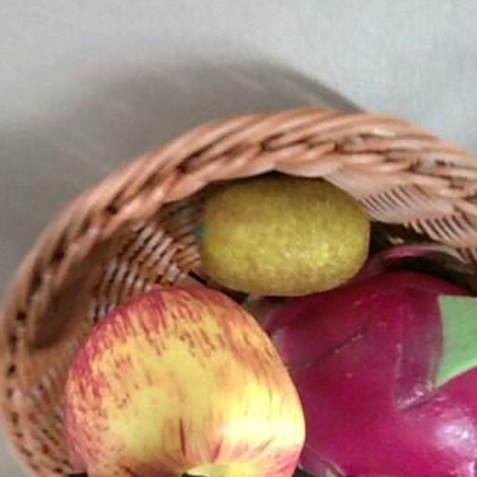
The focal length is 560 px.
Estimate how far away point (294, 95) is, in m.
0.24
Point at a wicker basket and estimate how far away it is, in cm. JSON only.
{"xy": [149, 212], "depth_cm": 19.1}
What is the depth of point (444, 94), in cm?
24.3
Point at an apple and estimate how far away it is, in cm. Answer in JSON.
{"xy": [177, 385], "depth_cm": 14.3}
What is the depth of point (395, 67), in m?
0.24
